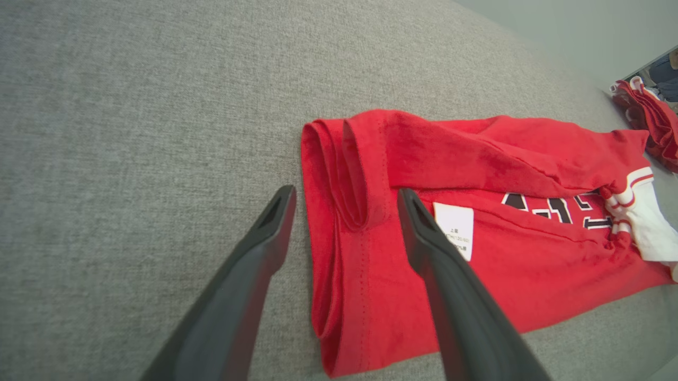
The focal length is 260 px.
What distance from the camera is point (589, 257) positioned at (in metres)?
0.18

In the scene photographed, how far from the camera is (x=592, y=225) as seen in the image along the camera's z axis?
20.5cm

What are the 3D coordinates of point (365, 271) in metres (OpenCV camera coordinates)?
(0.012, 0.041, 0.116)

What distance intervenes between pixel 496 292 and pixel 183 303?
6.31 inches

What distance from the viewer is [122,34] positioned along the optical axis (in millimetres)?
127

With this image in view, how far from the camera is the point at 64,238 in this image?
0.09 metres

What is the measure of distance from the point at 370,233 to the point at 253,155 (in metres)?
0.07

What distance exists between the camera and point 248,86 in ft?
0.46

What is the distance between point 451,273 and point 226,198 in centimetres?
9.4

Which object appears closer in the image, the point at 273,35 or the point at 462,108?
the point at 273,35

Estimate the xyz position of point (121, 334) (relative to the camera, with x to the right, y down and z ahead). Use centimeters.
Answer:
(-7.7, 5.4, 8.6)

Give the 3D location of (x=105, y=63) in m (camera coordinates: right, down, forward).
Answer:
(-0.111, -0.056, 0.118)

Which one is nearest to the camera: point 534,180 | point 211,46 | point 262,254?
point 262,254

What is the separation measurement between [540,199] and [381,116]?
0.17 meters

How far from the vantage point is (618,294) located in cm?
19.0

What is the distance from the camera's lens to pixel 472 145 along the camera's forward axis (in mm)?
135

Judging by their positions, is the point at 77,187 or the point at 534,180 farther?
the point at 534,180

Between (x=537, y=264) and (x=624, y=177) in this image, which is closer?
(x=537, y=264)

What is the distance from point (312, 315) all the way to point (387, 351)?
0.04m

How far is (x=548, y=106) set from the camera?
27.7 cm

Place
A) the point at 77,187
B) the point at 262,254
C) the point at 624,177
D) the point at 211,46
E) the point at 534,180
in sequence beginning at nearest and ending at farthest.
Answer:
the point at 262,254, the point at 77,187, the point at 211,46, the point at 534,180, the point at 624,177

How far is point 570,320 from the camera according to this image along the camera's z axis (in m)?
0.18

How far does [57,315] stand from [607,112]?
586 millimetres
